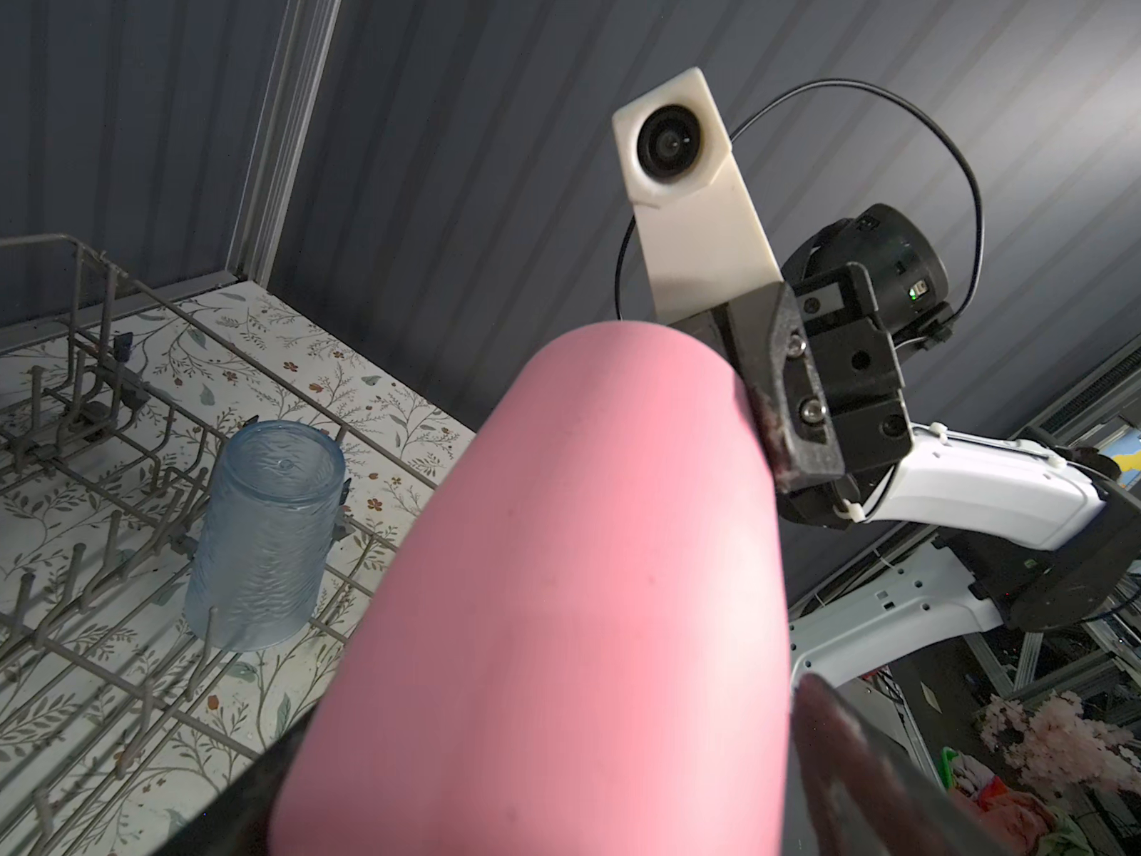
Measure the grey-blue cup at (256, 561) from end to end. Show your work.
Physical size ~ 15.4 cm
Opposite edges: (223, 652), (307, 426)
Size in pixels = sqrt((307 - 223)**2 + (652 - 426)**2) = 241 px
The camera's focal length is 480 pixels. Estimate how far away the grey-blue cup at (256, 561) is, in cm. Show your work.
Depth = focal length * physical size / size in pixels = 480 * 15.4 / 241 = 30.7 cm
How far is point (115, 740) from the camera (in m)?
0.301
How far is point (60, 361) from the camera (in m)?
0.444
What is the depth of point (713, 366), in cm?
11.4
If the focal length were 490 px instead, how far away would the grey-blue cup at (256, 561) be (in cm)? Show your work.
Depth = focal length * physical size / size in pixels = 490 * 15.4 / 241 = 31.3 cm
